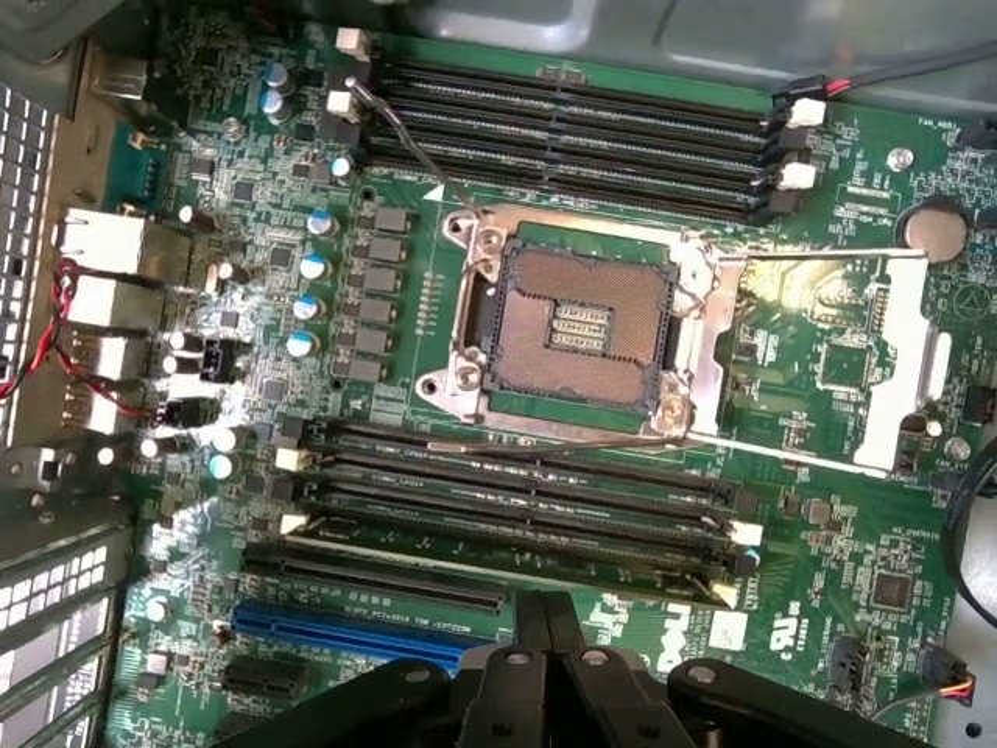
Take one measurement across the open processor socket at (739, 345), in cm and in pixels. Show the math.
Physical size ≈ 13.9 cm
Edges: (455, 313), (945, 369)
Size in pixels = √((945 − 455)² + (369 − 313)²) = 493 px
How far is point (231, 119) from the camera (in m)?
0.210
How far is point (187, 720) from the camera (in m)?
0.214
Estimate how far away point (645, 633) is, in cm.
21.0
